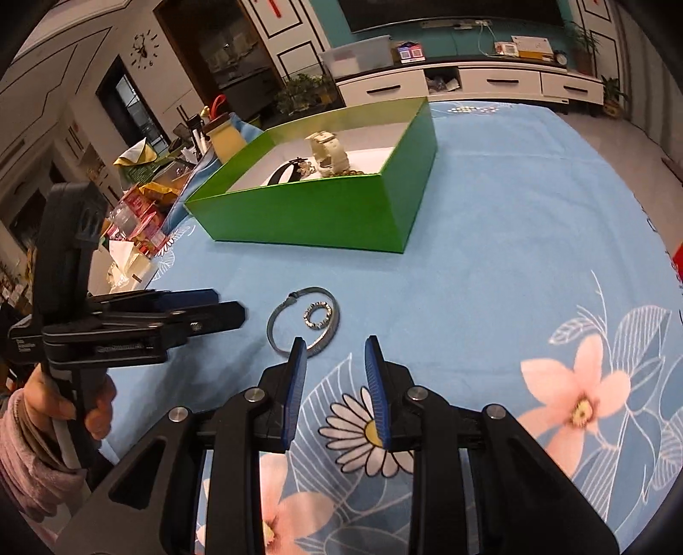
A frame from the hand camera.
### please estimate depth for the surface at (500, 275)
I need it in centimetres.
16.2

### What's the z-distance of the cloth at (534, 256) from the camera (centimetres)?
15.9

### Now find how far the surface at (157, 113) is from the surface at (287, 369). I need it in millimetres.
3483

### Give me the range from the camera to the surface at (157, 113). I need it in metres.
2.079

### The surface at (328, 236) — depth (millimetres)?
228

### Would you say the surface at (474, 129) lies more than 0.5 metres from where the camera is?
no

